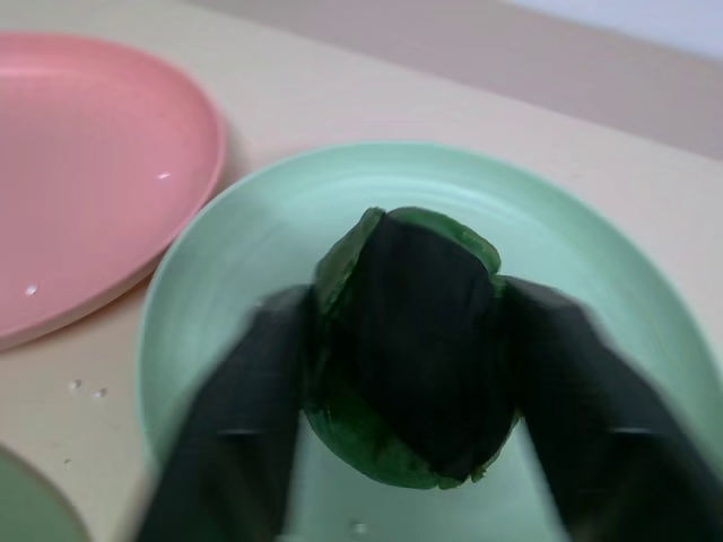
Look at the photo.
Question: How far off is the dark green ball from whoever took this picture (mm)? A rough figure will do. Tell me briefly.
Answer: The camera is separated from the dark green ball by 84 millimeters.

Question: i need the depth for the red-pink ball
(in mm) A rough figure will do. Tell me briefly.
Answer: I can't tell, because I don't see any red-pink ball.

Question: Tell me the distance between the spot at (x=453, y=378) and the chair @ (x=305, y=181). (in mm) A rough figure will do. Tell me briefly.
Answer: I can't see the chair here.

